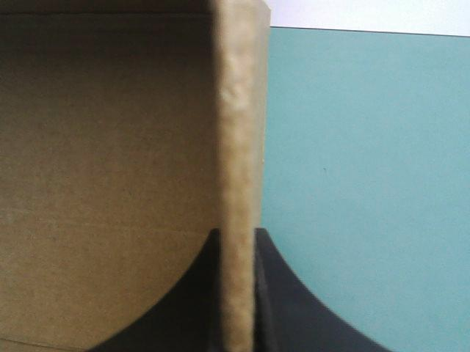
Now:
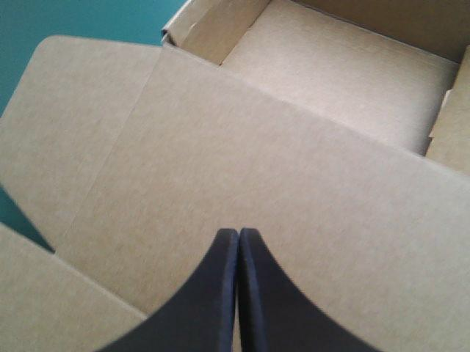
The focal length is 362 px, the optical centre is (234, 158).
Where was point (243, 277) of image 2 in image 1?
on the gripper
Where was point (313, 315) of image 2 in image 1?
on the gripper
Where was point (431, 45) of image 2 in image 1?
out of view
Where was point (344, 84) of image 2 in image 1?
[446, 288]
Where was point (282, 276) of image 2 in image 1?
on the gripper
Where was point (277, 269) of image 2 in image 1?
on the gripper
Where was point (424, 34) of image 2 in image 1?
out of view
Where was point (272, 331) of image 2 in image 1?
on the gripper
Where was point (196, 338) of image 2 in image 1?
on the gripper
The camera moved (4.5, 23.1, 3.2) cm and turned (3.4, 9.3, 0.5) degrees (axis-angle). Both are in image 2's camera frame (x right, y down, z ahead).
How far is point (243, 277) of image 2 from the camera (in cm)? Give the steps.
Same point in image 1: it moves with the camera, so can't triangulate
Estimated depth ≈ 9.5 cm
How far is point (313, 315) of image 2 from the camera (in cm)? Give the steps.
Same point in image 1: it moves with the camera, so can't triangulate
Estimated depth ≈ 7.2 cm
